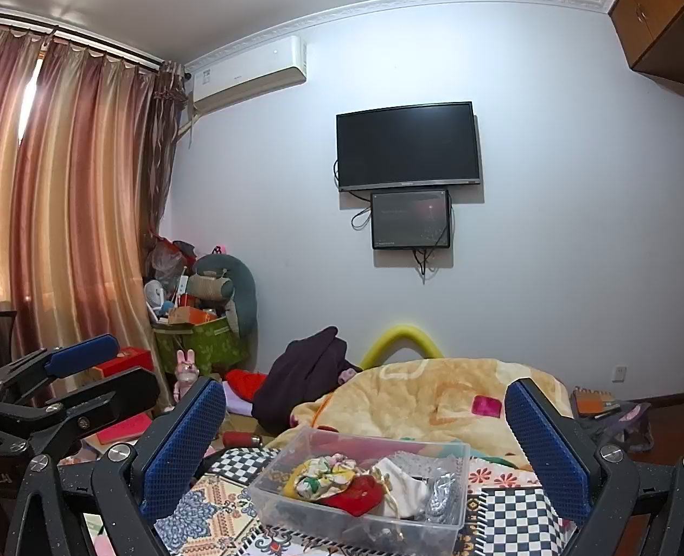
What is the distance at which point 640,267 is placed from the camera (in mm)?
1261

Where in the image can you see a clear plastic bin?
(319, 518)

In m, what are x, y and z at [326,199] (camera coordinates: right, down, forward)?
(-0.087, -0.433, 1.832)

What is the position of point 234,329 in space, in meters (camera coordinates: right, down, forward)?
(-0.628, 0.295, 1.873)

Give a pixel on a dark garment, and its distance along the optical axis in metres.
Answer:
(308, 375), 1.081 metres

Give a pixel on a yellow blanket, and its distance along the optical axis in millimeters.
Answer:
(427,396), 899 millimeters

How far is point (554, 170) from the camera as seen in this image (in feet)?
4.577

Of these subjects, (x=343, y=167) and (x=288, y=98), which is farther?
(x=288, y=98)

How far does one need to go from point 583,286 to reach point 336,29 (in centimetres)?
209.1

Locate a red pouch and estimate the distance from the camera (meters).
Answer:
(359, 494), 0.318 meters

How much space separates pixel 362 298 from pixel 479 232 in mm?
715

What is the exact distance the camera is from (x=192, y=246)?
2029mm

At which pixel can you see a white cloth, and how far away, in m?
(406,483), 0.338 m

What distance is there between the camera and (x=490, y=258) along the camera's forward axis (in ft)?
5.140

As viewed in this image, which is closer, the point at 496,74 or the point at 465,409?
the point at 465,409

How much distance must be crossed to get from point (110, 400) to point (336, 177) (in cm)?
180.2

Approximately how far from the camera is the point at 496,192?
1.519 meters

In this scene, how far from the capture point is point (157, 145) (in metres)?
1.952

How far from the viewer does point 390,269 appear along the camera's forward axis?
1.752 m

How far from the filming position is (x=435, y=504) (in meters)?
0.298

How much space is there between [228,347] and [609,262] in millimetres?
2169

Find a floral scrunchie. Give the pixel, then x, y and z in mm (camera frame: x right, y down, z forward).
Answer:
[321,472], at (-28, 238, 362)

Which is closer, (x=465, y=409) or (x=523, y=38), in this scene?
(x=465, y=409)
